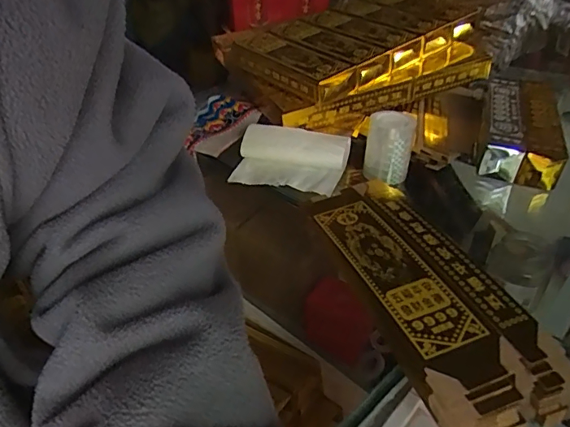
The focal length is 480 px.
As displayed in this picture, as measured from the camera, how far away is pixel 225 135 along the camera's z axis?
2.130 ft

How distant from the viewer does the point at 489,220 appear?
0.731m

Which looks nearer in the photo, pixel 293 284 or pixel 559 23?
pixel 293 284

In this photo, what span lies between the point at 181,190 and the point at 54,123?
3.62 inches

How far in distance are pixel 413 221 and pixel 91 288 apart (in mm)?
299

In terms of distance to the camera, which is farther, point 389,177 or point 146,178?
point 389,177

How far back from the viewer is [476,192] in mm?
575

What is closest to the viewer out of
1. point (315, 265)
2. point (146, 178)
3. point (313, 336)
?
point (146, 178)

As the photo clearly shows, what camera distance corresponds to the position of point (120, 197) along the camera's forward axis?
0.877 ft

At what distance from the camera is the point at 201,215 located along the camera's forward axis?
0.284m

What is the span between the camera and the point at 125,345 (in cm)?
22.5

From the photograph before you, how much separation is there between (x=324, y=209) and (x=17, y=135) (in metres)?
0.325

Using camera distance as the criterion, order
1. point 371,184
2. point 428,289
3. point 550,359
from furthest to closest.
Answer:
point 371,184 > point 428,289 > point 550,359

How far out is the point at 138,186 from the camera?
0.901ft

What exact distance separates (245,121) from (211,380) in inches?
19.16

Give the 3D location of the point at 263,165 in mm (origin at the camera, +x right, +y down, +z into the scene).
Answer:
(-27, -59, 585)

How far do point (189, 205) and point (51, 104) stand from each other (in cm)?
10.0

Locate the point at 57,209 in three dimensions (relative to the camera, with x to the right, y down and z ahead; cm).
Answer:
(-12.2, -0.2, 25.1)

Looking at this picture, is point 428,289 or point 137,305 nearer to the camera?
point 137,305

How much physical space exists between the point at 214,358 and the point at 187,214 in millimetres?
91

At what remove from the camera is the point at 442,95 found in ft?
2.206

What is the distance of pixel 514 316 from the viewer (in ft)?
1.166

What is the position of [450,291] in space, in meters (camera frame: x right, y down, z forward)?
(0.128, 0.060, 0.374)
